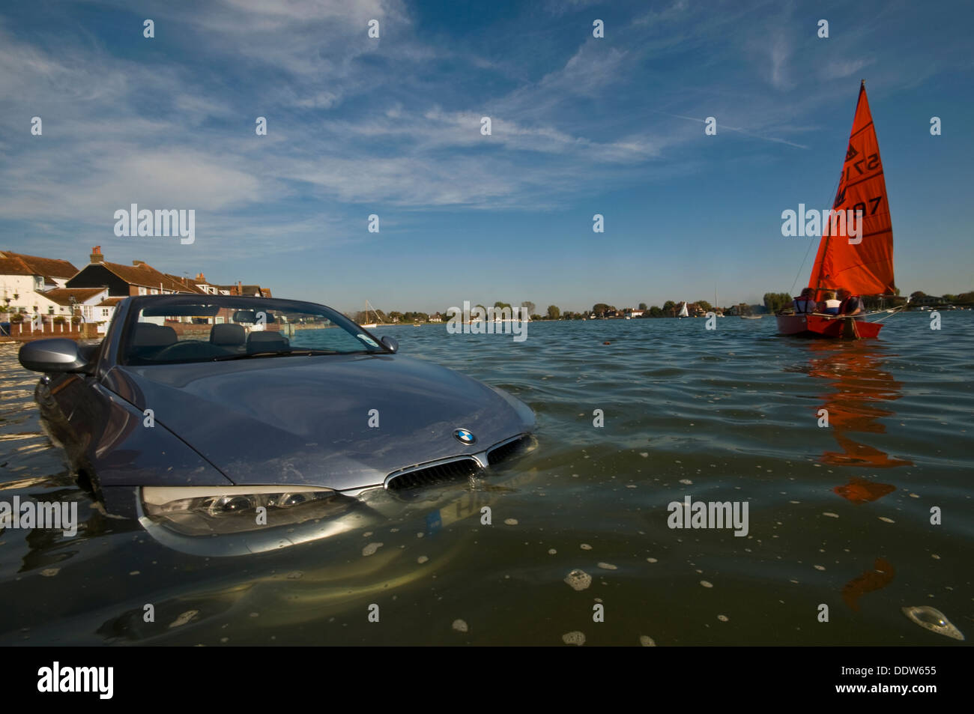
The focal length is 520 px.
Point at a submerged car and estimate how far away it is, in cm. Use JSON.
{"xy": [261, 419], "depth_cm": 204.7}
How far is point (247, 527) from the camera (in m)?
1.88
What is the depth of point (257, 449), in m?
1.96
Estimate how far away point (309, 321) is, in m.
3.08
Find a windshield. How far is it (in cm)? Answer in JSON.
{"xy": [236, 330], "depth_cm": 271.4}
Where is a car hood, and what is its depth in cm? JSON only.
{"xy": [320, 416], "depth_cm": 210.5}
